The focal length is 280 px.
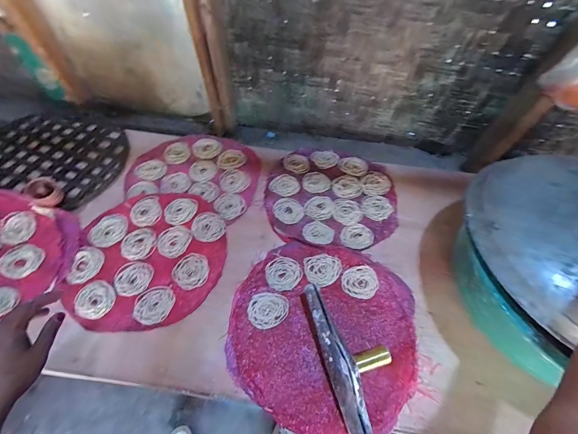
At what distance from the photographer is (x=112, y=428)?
1.279 m

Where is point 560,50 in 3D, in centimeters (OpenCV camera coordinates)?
(64.8, -39.7, 67.7)

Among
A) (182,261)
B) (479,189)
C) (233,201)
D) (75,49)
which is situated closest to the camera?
(479,189)

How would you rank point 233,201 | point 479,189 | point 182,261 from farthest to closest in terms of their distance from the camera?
point 233,201
point 182,261
point 479,189

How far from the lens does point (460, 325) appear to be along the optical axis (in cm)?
60.8

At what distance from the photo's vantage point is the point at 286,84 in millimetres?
906

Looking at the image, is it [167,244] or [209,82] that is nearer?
[167,244]

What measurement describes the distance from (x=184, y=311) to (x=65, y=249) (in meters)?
0.335

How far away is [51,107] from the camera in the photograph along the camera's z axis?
1.035m

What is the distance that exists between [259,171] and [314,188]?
0.168 metres

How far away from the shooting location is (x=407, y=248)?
27.80 inches

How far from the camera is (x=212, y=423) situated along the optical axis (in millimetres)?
1268

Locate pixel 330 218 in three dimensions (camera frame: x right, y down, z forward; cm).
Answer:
(10.8, 0.3, 73.5)

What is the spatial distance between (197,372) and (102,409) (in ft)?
3.875

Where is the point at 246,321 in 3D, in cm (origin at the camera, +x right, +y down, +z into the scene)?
(-8.9, 21.8, 59.1)

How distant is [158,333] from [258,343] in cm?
21.1

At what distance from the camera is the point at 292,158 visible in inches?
33.38

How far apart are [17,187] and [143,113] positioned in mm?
414

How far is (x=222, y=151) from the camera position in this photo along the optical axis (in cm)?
86.1

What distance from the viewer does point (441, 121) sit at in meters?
0.918

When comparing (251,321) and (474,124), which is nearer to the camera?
(251,321)

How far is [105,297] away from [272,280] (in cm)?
36.3

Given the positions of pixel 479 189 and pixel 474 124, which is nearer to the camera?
pixel 479 189
